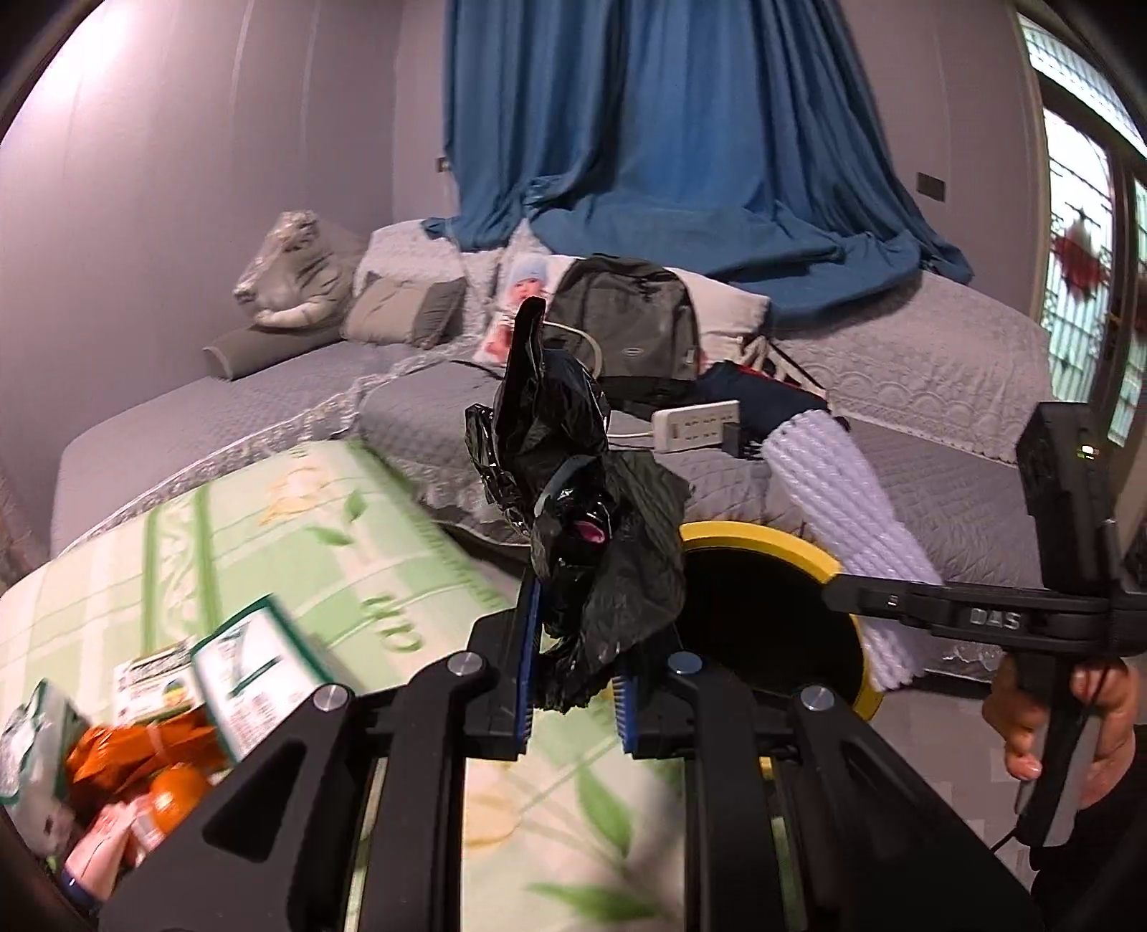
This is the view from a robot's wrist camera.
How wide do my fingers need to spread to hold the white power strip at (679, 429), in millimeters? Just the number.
81
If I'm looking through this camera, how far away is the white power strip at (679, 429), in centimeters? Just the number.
78.4
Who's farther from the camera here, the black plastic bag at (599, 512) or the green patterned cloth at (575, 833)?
green patterned cloth
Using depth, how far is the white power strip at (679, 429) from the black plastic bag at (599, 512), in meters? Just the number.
0.713
